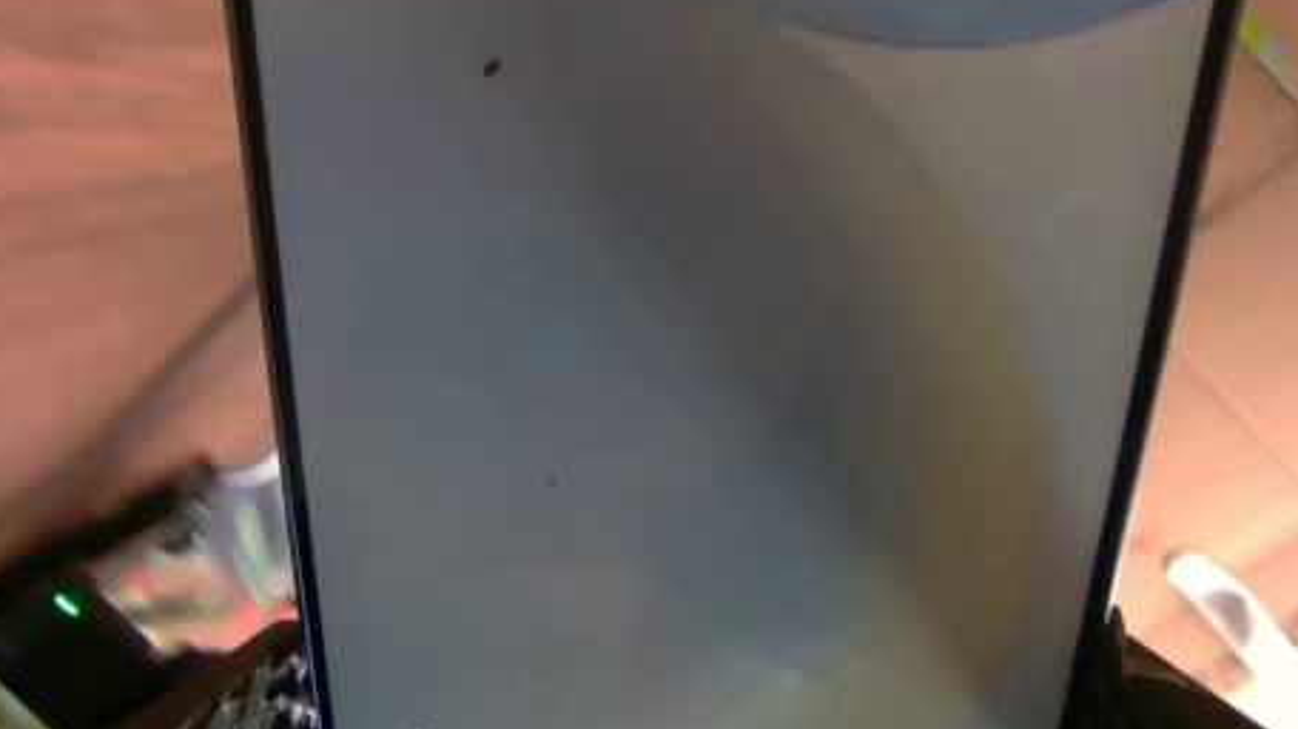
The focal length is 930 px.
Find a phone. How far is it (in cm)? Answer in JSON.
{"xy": [727, 101], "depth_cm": 7.2}
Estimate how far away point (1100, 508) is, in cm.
8.2
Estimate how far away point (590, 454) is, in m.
0.08
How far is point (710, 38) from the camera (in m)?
0.07
